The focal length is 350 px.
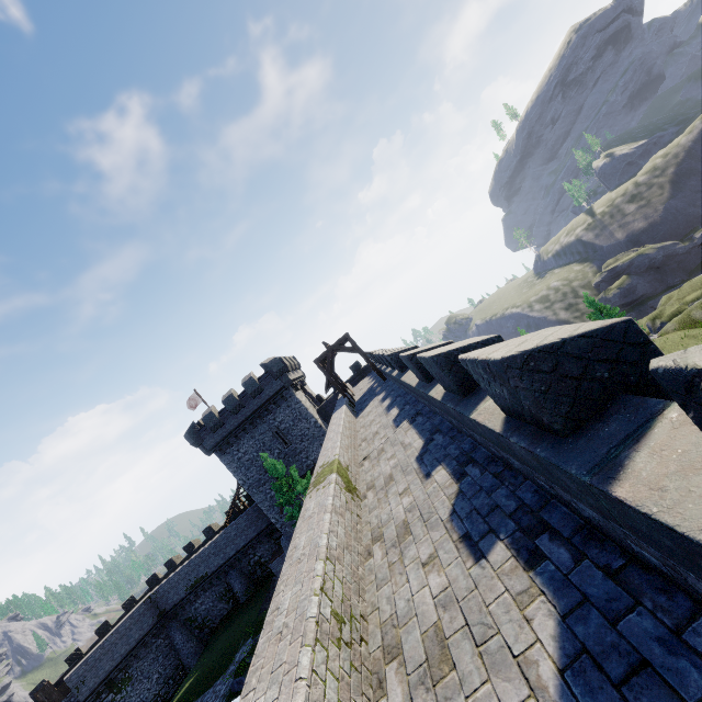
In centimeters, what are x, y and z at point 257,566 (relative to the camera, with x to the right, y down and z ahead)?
(-1015, 2333, 3800)

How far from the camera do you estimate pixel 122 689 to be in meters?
33.8

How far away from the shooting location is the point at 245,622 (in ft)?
104

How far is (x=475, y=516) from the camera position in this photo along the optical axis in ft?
16.9

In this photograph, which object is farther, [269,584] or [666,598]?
[269,584]

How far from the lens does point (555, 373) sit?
3.31m

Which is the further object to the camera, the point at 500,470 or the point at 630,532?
the point at 500,470

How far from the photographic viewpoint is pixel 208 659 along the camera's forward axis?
101 ft

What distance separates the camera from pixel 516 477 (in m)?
5.24

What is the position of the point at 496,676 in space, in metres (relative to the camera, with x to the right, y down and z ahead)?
(1.28, 2.86, 3.09)

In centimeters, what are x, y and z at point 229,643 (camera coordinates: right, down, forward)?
(-1042, 2513, 3017)

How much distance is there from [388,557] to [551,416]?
4.01 metres

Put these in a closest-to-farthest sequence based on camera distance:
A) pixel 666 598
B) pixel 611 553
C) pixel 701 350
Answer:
1. pixel 701 350
2. pixel 666 598
3. pixel 611 553

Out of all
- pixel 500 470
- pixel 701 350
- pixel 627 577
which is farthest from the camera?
pixel 500 470

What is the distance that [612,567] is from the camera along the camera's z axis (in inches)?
124

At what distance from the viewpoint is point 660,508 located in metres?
2.12

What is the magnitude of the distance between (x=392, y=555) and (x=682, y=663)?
4.06 m

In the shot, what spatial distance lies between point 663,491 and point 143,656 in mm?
50510

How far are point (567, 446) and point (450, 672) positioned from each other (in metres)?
2.48

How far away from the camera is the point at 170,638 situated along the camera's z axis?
37.0 m

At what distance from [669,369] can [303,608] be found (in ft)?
14.9

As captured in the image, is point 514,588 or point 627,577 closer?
point 627,577

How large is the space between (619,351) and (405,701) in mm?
4037
